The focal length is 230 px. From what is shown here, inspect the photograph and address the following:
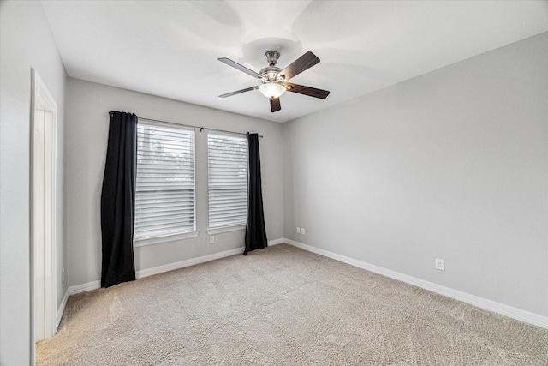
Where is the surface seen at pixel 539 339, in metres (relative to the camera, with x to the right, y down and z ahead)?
(2.21, 1.31, 1.92)

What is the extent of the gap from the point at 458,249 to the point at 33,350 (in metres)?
3.77

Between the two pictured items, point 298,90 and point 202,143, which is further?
point 202,143

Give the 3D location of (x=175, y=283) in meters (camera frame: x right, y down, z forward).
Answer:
(-1.32, 1.34, 3.08)

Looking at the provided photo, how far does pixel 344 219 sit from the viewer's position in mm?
3834

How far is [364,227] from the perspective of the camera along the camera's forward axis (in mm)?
3555

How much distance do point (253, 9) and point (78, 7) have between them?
1.32 m

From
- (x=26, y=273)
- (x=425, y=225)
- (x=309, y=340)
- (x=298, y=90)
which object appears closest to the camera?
(x=26, y=273)

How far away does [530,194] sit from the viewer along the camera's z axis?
7.14 feet

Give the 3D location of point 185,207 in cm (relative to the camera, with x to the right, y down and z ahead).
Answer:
(-143, 39, 373)

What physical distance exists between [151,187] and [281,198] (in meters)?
2.54

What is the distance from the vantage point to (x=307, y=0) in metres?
1.69

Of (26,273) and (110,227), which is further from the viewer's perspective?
(110,227)

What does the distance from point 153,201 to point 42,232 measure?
1.46 metres

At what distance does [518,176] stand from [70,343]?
4340 mm

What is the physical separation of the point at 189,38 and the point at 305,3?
1076 millimetres

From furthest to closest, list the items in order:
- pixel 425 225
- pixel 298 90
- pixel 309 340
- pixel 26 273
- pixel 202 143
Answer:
pixel 202 143
pixel 425 225
pixel 298 90
pixel 309 340
pixel 26 273

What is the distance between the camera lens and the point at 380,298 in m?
2.64

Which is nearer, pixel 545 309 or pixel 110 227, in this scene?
pixel 545 309

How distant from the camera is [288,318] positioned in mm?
2287

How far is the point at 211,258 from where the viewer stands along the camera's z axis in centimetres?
396

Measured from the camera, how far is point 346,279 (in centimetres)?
317

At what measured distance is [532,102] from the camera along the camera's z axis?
2.15 metres
